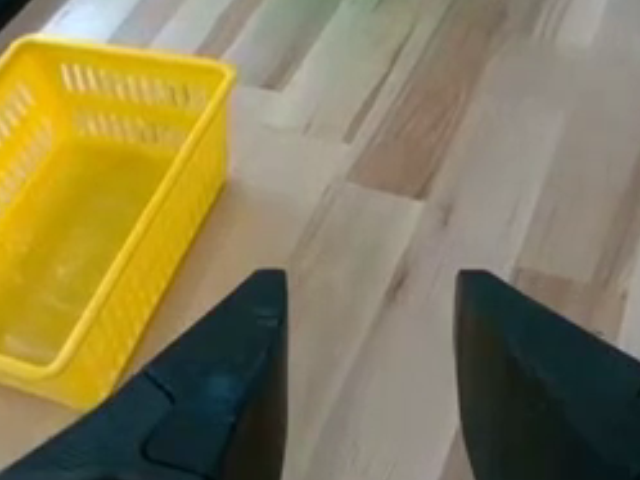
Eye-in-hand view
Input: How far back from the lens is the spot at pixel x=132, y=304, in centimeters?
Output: 31.2 centimeters, roughly.
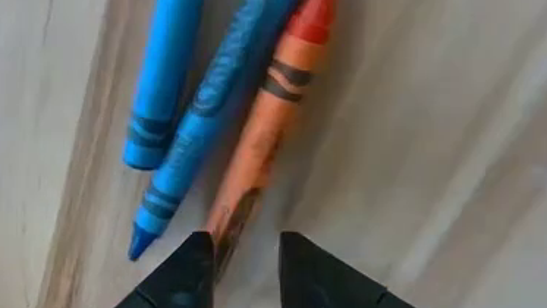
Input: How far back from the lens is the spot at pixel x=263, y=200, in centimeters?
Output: 11.2 centimeters, roughly.
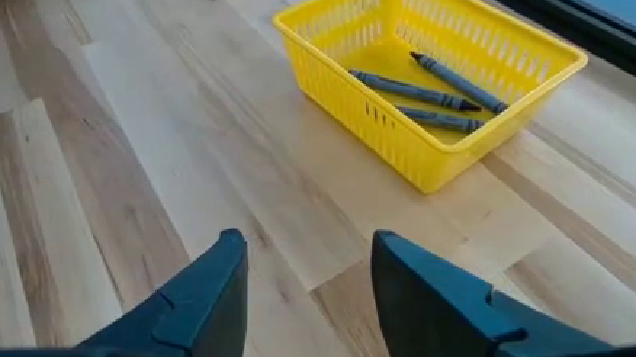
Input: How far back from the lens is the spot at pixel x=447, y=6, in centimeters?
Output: 32.1 centimeters, roughly.
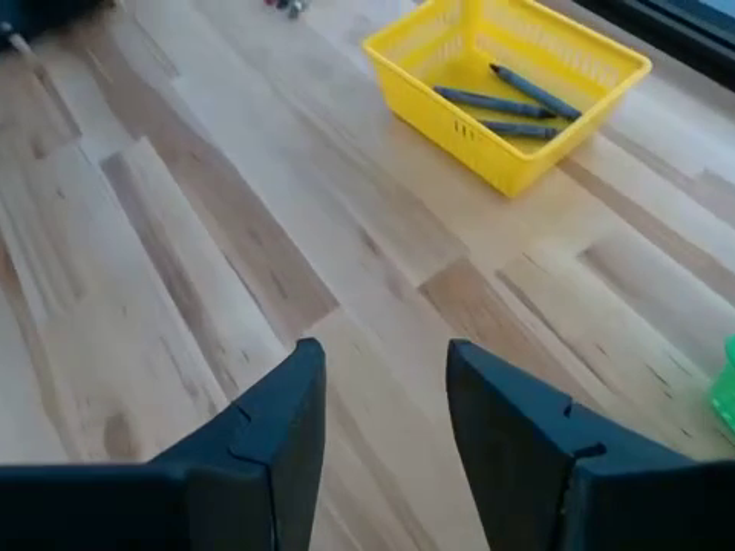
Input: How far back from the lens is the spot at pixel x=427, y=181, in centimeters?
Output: 35.3 centimeters, roughly.
